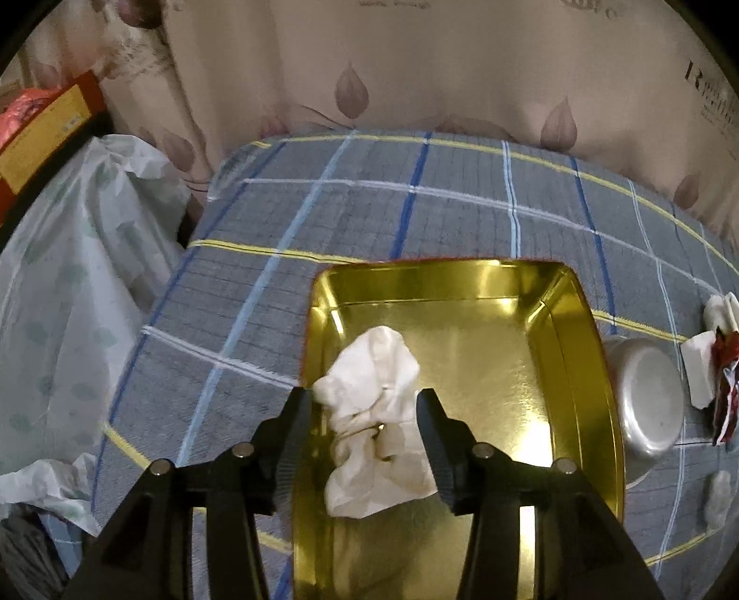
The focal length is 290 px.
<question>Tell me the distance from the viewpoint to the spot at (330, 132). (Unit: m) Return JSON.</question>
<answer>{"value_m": 0.374}</answer>
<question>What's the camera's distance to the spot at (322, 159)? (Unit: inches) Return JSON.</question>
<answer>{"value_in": 13.1}</answer>
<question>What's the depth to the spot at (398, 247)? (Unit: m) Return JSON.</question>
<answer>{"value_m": 0.243}</answer>
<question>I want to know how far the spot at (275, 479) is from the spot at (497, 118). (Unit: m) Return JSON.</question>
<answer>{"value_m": 0.425}</answer>
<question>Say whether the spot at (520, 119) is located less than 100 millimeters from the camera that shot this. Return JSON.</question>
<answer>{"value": false}</answer>
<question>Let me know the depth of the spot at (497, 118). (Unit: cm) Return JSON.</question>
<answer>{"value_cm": 30.2}</answer>
